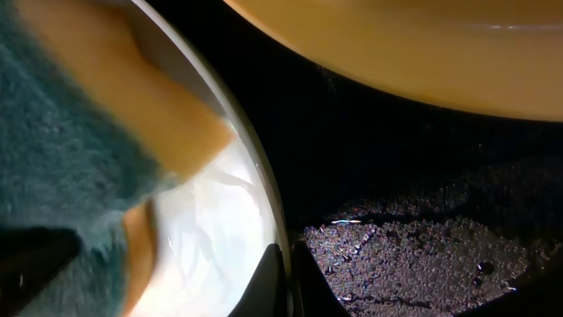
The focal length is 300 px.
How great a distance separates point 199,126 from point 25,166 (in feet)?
0.23

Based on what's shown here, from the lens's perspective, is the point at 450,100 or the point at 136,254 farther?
the point at 136,254

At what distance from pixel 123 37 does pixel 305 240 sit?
95 millimetres

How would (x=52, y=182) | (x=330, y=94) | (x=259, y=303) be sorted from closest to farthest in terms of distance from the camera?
(x=259, y=303), (x=330, y=94), (x=52, y=182)

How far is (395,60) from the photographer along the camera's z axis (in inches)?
2.61

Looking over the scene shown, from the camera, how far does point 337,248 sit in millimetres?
107

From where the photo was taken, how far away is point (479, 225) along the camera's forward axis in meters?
0.09

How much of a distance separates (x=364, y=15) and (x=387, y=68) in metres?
0.01

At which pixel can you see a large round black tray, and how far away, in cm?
(428, 259), 9.7 cm

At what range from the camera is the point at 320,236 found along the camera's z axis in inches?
4.22

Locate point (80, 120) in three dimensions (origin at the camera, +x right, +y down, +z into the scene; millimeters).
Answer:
(-70, -13, 102)

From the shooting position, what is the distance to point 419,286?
10.2 cm

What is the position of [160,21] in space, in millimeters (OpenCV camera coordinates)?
(-37, -42, 89)

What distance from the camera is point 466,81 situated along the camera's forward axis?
2.46 inches

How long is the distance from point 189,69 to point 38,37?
0.175 ft

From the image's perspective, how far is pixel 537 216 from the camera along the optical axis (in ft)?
0.27

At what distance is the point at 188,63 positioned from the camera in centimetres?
9.0

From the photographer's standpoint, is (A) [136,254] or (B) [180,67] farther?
(A) [136,254]
